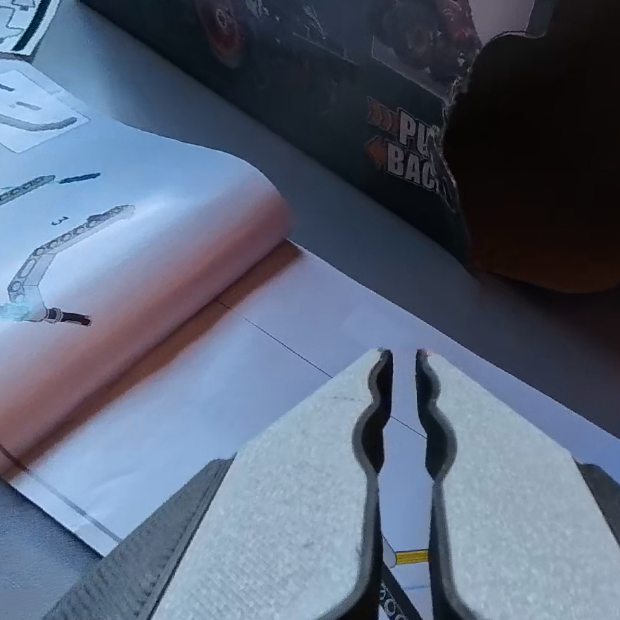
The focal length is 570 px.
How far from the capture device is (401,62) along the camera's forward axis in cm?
20.7

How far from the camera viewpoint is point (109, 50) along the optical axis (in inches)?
12.76

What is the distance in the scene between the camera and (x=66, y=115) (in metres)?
0.288

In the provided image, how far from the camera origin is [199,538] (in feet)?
0.262

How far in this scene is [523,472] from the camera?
0.280 ft

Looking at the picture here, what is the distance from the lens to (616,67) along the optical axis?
192mm

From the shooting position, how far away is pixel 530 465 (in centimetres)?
8.7

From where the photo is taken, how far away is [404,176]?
235 mm

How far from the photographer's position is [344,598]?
6.6cm
